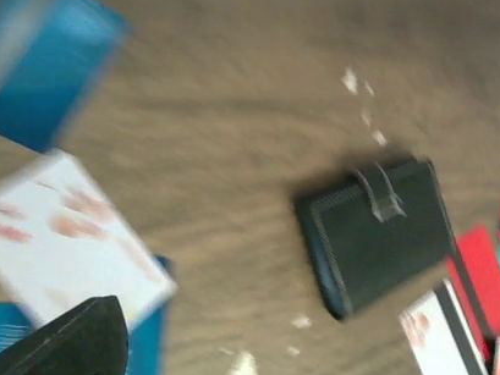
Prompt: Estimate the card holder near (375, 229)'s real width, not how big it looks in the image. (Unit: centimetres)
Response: 7 cm

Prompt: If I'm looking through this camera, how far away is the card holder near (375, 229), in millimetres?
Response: 292 mm

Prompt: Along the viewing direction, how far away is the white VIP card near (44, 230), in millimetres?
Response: 215 mm

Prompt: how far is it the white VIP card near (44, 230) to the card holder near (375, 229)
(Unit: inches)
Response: 7 in

